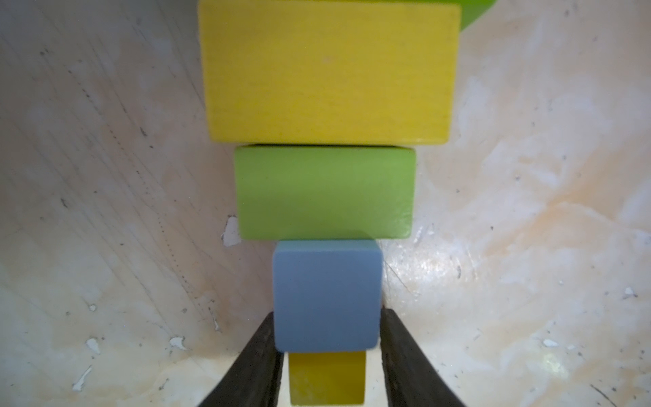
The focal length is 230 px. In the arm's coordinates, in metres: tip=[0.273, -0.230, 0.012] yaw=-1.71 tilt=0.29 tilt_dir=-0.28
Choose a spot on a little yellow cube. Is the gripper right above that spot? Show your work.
Little yellow cube: at (328, 376)
Where the gripper would land: (328, 323)
Offset right in the image ≈ -0.001 m
Offset up in the image ≈ -0.001 m
Image right, in the arm's axes = (cos(yaw), sin(yaw)) = (cos(-1.71), sin(-1.71)) = (-0.139, -0.990)
Image up, in the arm's axes = (-sin(yaw), cos(yaw)) = (0.990, -0.139)
Move = offset right × image right + offset up × image up = -0.001 × (-0.139, -0.990) + (-0.001) × (0.990, -0.139) = (-0.001, 0.001) m
New position = tip + move = (0.273, -0.230) + (-0.001, 0.001) = (0.272, -0.229) m
Length of the move = √((-0.001)² + 0.001²) = 0.001 m
Lined up (within 0.02 m)? 0.001 < 0.02, so yes
